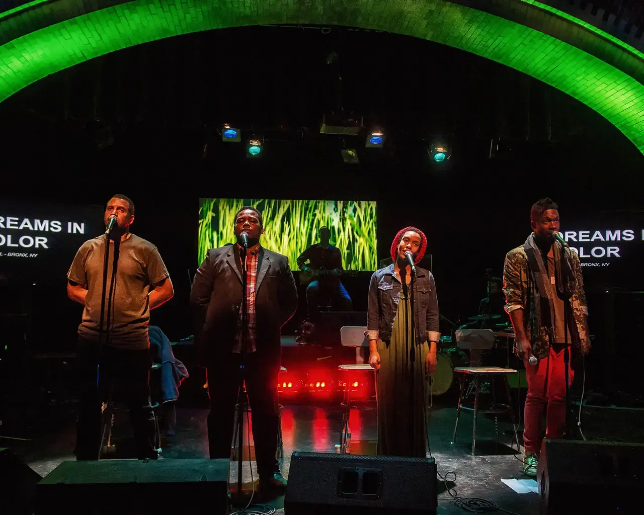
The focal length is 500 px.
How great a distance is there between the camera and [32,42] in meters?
4.09

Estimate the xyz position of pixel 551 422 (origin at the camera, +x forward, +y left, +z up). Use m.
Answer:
(3.66, -1.70, -1.22)

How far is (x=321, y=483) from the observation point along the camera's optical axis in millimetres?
2361

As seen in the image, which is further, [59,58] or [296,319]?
[296,319]

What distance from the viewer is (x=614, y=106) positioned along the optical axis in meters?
4.73

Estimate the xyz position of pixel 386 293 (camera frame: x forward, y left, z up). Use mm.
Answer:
(3674, -479, -270)

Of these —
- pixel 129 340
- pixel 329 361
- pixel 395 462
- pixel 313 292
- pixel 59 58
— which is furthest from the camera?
pixel 313 292

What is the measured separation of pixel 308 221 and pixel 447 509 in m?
7.28

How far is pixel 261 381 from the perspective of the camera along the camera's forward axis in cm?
344

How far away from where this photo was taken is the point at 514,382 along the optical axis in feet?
25.2

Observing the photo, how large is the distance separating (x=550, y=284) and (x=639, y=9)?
240 cm

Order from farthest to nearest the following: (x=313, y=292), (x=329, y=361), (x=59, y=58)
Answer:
1. (x=313, y=292)
2. (x=329, y=361)
3. (x=59, y=58)

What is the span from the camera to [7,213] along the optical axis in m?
7.21

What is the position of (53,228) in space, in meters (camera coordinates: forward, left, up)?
(7.69, 4.17, 0.45)

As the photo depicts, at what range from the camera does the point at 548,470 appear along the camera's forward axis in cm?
249

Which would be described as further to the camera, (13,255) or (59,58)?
(13,255)

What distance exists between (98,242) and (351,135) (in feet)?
18.4

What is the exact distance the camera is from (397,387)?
3.54 metres

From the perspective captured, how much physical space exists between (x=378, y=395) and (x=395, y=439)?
1.06 feet

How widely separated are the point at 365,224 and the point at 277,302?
6734mm

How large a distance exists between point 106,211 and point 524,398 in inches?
252

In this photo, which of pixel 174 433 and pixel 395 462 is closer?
pixel 395 462

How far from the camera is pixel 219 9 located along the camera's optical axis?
4523mm
